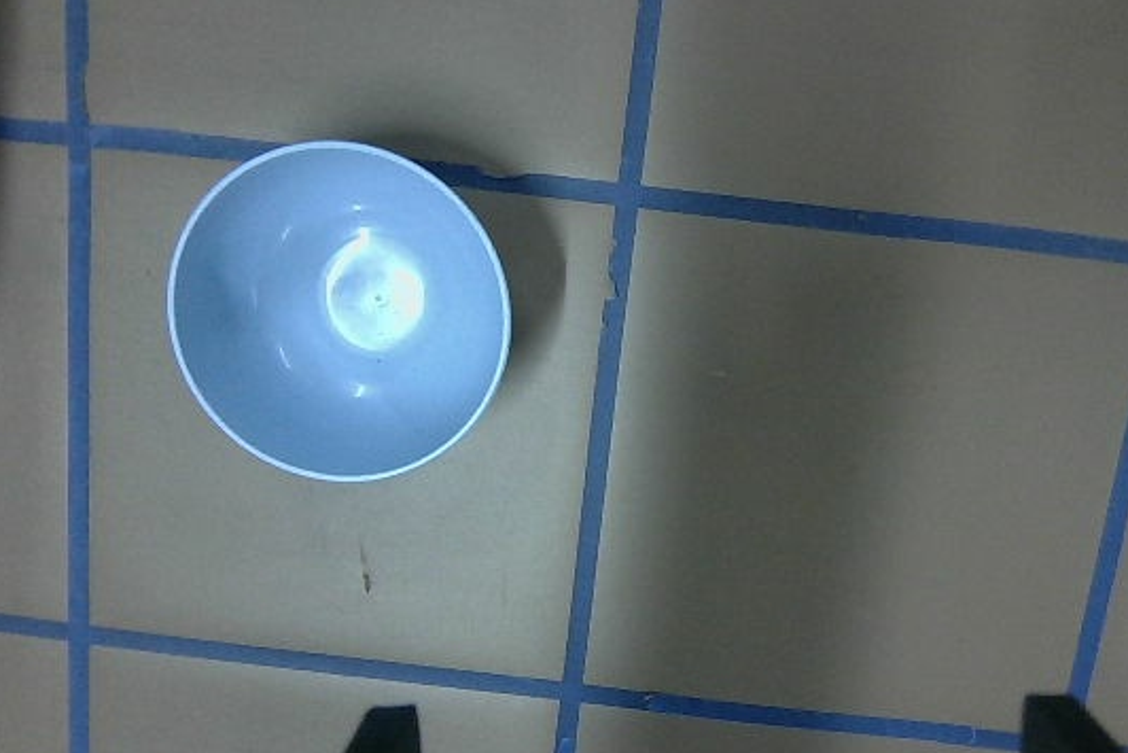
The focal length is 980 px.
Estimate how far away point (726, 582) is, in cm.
46.2
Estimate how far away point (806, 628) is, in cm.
46.6
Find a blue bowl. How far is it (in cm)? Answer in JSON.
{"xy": [338, 300], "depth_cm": 43.1}
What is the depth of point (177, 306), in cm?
38.6
